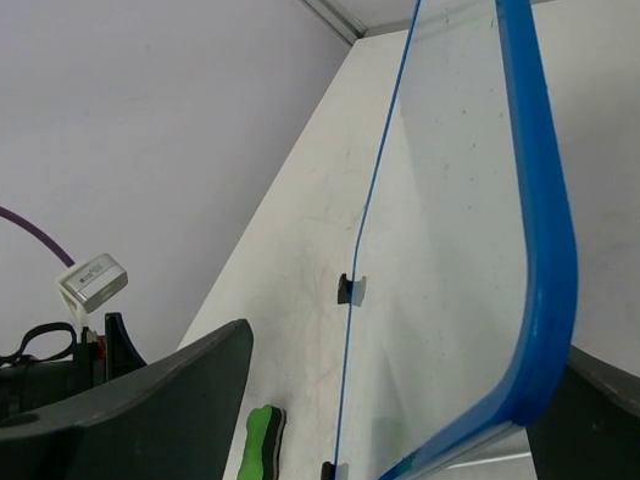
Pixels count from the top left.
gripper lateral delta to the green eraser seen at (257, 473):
105 mm left
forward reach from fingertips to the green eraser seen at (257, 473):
46 mm
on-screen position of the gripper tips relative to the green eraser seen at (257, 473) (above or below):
above
